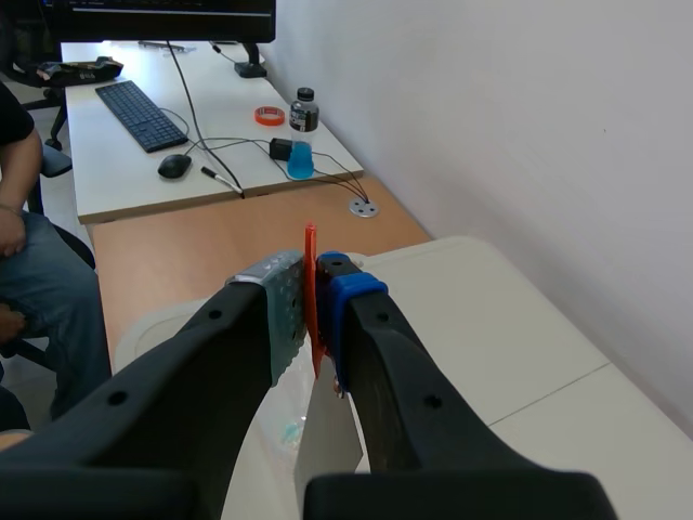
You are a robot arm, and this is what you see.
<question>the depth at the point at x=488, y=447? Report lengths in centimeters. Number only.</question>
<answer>5.8</answer>
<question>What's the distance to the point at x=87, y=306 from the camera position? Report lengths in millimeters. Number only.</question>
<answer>1046</answer>
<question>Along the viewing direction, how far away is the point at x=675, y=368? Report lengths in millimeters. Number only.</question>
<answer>595</answer>
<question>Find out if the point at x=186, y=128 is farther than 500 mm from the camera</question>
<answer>Yep</answer>
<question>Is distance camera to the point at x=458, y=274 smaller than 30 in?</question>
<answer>Yep</answer>
